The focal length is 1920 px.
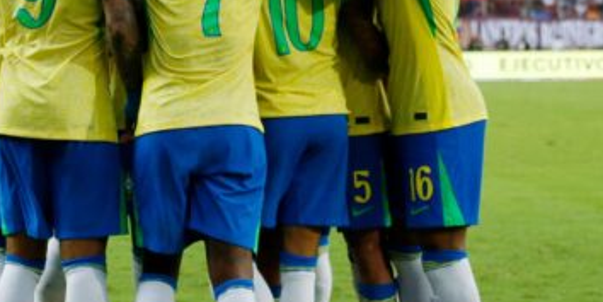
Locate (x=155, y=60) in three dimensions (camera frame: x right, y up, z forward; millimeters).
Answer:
(-498, 308, 6533)

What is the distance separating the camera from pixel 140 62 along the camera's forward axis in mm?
6531

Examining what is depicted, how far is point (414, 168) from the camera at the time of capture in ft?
23.5

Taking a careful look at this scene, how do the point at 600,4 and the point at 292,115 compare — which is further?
the point at 600,4

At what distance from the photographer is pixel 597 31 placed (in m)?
50.1

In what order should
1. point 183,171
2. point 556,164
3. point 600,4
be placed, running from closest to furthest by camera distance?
point 183,171
point 556,164
point 600,4

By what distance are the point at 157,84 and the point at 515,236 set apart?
808 centimetres

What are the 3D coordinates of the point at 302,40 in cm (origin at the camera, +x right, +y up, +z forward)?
(0, 40, 694)

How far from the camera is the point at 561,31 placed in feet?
164

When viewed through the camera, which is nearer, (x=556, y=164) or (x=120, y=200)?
(x=120, y=200)

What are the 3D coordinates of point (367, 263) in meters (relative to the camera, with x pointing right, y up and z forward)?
(0.25, -0.44, 7.49)

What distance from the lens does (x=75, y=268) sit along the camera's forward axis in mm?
6587

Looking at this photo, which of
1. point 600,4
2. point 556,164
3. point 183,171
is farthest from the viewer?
point 600,4

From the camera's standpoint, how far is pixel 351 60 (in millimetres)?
7252

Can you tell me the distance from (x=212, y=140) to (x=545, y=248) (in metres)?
7.35

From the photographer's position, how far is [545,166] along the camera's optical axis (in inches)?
828

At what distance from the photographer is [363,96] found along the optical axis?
23.9ft

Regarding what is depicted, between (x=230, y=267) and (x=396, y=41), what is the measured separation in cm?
122

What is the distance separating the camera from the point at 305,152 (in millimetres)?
6960

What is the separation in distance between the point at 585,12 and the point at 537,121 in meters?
21.2

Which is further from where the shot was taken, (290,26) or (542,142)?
(542,142)

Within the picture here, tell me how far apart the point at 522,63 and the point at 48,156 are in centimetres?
4239

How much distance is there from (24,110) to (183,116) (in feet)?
2.01
